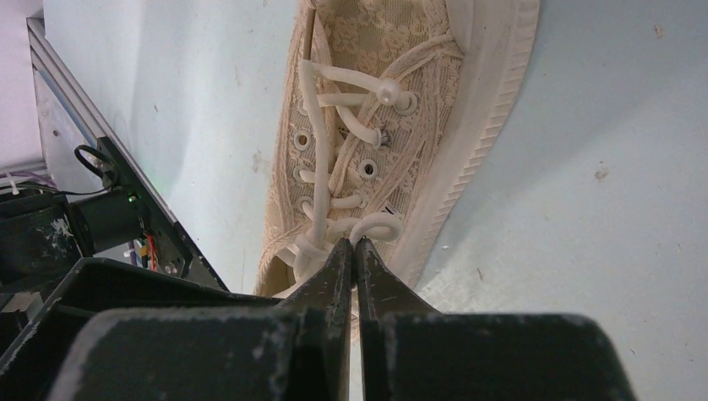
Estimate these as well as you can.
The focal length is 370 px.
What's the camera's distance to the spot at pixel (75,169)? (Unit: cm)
56.6 centimetres from the camera.
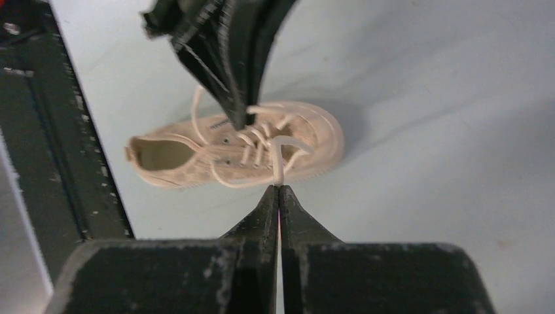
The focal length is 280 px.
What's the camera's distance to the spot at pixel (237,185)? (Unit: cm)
30.9 centimetres from the camera.
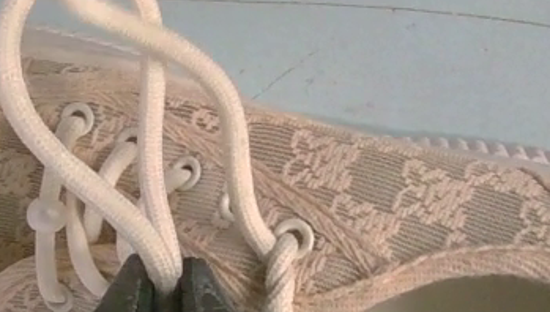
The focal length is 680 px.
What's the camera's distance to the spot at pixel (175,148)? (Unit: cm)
16.1 centimetres from the camera.
